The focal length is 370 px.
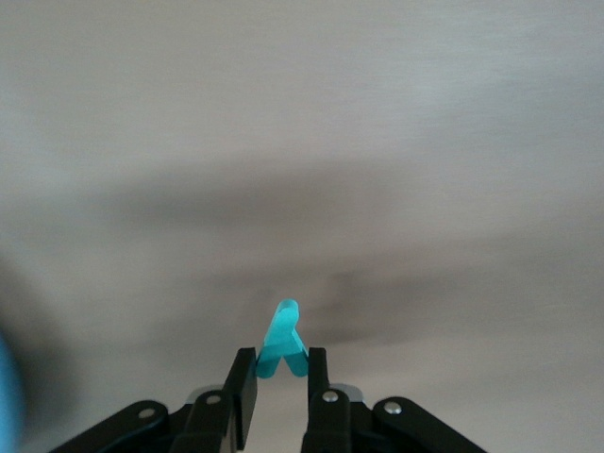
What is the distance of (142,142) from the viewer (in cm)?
17.2

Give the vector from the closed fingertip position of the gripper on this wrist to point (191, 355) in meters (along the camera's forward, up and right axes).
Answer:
(0.035, -0.006, -0.052)

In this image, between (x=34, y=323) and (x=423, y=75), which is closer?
(x=423, y=75)

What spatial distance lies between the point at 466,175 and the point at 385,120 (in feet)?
0.149

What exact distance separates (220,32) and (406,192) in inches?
4.30

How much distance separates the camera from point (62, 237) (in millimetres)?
186

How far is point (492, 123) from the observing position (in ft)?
0.531

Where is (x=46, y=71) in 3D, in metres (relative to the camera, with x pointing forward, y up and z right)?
(0.166, 0.073, -0.118)

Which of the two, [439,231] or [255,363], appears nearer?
[255,363]

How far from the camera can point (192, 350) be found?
0.650 feet

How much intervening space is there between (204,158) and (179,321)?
8.8cm

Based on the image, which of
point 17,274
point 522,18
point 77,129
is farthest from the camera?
point 17,274

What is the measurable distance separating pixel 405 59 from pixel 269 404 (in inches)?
7.43

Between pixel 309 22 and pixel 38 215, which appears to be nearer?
pixel 309 22

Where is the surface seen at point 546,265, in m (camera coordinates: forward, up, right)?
(0.177, -0.017, 0.118)

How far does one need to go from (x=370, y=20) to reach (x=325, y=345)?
156 mm

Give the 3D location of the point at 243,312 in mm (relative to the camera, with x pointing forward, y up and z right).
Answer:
(191, -43, -32)

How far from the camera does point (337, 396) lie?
0.117 metres

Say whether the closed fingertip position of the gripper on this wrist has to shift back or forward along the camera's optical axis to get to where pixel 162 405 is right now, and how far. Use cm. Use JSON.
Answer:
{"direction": "back", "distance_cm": 5.0}

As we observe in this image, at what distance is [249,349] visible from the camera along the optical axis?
160 mm

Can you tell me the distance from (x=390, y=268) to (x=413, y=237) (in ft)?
0.063

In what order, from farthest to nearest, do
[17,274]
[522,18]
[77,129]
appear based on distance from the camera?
1. [17,274]
2. [77,129]
3. [522,18]

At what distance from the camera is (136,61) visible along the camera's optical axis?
16.3 cm

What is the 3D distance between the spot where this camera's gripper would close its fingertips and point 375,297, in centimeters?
5.8

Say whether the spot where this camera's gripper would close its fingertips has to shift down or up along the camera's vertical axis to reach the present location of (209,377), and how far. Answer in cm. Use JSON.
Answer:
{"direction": "down", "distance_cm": 2.0}

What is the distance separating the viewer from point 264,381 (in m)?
0.201

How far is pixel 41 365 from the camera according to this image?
0.671 ft
